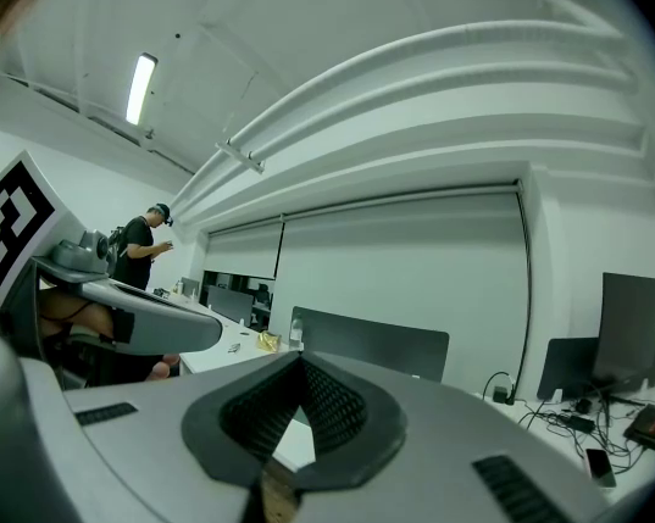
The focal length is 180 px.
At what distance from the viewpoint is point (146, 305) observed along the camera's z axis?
7.8cm

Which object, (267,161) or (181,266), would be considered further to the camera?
(181,266)

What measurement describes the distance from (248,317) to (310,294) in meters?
0.514

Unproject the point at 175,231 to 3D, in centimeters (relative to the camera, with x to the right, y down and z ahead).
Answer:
(-280.9, -58.4, 272.2)

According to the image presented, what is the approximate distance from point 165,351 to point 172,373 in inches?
40.81

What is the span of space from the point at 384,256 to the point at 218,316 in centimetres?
146.4

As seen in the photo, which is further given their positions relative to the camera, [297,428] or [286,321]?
[286,321]

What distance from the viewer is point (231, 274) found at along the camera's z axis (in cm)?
211.0

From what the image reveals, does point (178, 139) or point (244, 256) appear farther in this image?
point (178, 139)

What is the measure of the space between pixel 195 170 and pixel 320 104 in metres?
3.298

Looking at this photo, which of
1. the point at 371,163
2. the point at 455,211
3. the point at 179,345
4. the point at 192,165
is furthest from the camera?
the point at 192,165

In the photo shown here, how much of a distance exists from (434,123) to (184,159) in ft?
14.372

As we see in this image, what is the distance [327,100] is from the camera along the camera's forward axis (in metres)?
1.407

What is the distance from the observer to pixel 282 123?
65.57 inches

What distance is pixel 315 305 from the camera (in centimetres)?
135.5

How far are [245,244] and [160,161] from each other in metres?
3.070

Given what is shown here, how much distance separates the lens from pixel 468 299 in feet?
2.812

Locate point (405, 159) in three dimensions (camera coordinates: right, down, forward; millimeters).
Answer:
(474, -605, 990)

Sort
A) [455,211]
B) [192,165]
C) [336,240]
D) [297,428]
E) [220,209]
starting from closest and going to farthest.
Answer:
[297,428]
[455,211]
[336,240]
[220,209]
[192,165]

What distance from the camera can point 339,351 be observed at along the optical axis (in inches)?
34.79

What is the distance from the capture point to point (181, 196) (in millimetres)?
1928

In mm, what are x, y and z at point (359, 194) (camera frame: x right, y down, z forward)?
(230, -475, 1269)

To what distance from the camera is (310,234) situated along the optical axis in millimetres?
1537
